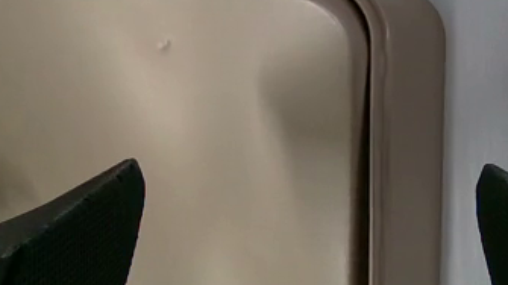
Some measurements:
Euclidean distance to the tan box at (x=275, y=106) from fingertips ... 42 millimetres
